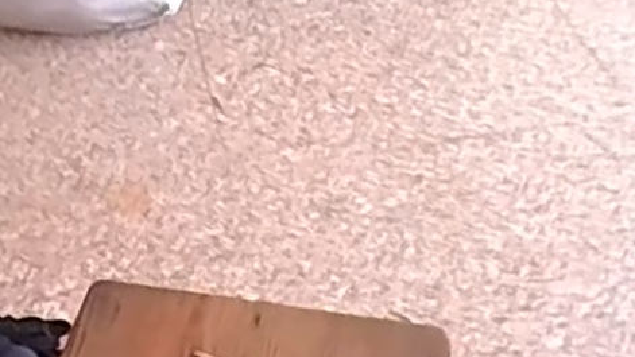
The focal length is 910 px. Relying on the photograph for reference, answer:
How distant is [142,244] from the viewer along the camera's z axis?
3.736 feet

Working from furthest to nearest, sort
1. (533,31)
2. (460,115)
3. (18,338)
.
(533,31) > (460,115) > (18,338)

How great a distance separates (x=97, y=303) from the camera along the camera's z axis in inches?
22.16

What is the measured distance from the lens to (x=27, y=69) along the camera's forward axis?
4.444 feet

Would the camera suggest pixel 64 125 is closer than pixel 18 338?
No

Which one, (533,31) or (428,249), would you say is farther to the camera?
(533,31)

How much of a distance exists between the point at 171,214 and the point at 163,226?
23 millimetres

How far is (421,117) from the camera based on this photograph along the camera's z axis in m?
1.33

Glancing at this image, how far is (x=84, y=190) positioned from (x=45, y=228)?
0.08 meters

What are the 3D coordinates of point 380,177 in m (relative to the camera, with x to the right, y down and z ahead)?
(0.085, -0.002, 1.242)

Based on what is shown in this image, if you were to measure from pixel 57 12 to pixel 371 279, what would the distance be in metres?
0.65

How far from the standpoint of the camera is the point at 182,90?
1.35 metres

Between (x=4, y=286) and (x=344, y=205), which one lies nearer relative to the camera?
(x=4, y=286)

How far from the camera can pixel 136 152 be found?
1257 mm

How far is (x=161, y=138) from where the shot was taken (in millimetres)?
1278

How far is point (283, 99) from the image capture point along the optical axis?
1344 millimetres

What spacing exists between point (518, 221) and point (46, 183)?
0.62m

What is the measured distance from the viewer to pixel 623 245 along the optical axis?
1172mm

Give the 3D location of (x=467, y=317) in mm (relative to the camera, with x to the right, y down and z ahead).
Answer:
(176, 164, 1081)

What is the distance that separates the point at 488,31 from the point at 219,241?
1.988 feet

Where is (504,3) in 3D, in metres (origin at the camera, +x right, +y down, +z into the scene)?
(0.309, -0.289, 1.536)

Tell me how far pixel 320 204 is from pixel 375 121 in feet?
0.60

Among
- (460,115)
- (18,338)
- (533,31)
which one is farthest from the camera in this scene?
(533,31)
